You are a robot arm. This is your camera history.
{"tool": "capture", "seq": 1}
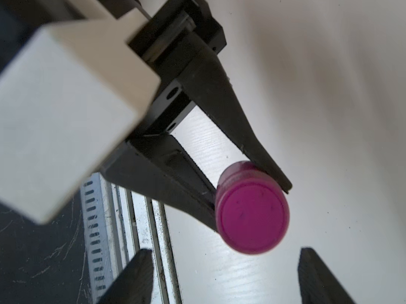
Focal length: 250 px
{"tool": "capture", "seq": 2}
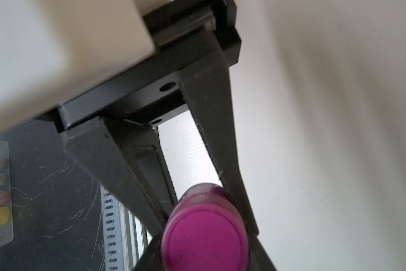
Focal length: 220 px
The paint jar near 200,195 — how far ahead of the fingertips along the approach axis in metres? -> approx. 0.006 meters
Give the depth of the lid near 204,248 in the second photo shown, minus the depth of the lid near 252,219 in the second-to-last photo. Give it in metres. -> -0.034 meters
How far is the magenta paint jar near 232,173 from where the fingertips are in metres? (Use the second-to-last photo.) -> approx. 0.044 meters
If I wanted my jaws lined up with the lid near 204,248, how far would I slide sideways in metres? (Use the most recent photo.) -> right: 0.002 meters
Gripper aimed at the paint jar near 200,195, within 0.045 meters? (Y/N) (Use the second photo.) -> Y
